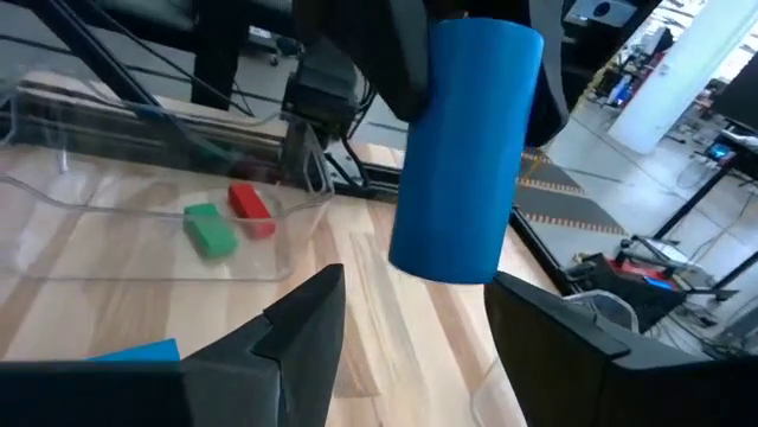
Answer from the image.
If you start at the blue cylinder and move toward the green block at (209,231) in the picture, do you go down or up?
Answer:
down
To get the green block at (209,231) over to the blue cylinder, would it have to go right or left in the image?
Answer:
right
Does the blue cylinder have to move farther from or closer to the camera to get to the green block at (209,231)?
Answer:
farther
